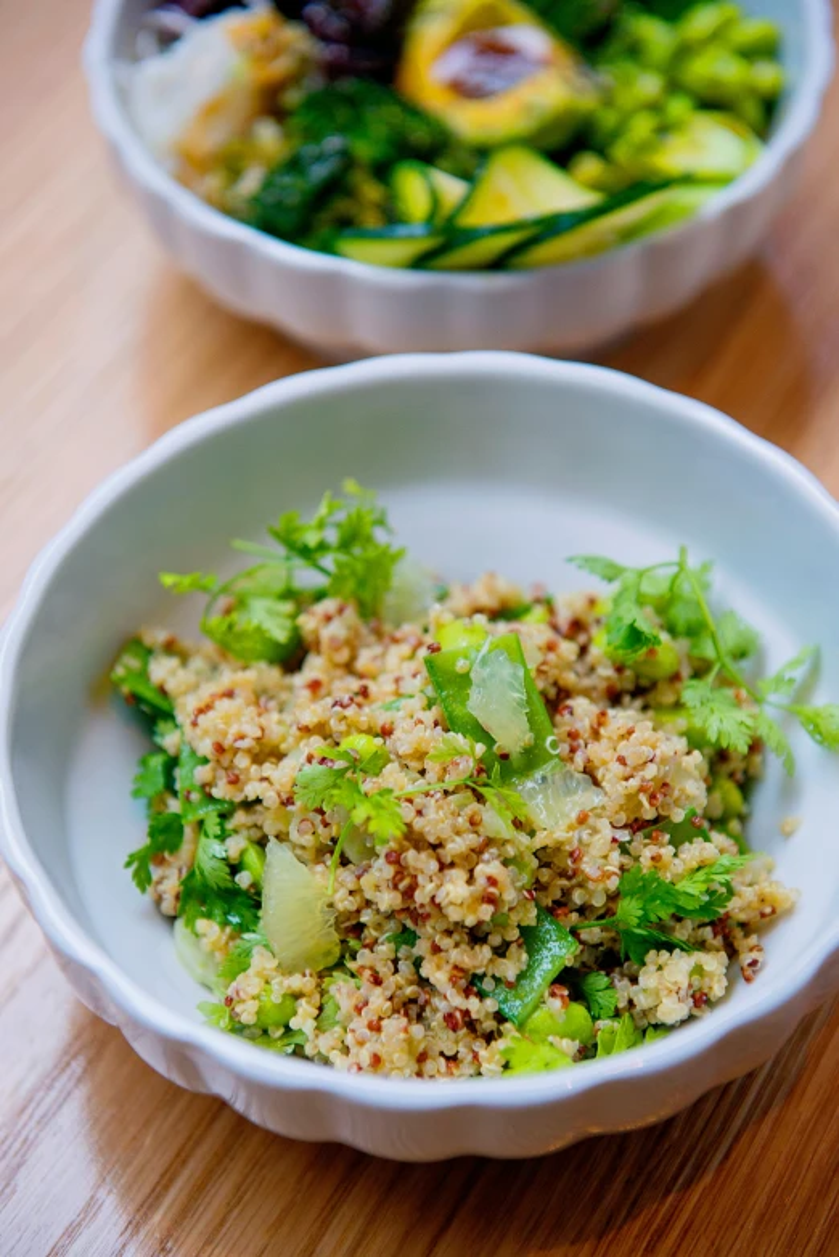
Find the real distance, not the image one, between the leafy green @ (x=290, y=574) and point (x=246, y=733). Use m. Use a full sentence. -> The vector from the leafy green @ (x=290, y=574) to point (x=246, y=733) has a length of 0.043 metres.
In this image, is the leafy green @ (x=290, y=574) over 0.9 metres away from the camera? -> No.
I'd like the distance from the camera to the cilantro leaf @ (x=667, y=904). Use m. Tell me briefly. -> The scene depth at the cilantro leaf @ (x=667, y=904) is 0.315 metres.
Is the green vegetable piece @ (x=468, y=724) more than 0.2 metres from where the picture was taken? -> Yes.
Point (x=478, y=134) is it farther from camera than point (x=786, y=669)? -> Yes.
Point (x=246, y=733) — depth? Use m. Tell me briefly. -> The picture puts point (x=246, y=733) at a depth of 0.337 metres.
Estimate depth: point (x=828, y=775). Use m. Tell me briefly. -> The distance between the lens and point (x=828, y=775) is 0.340 metres.
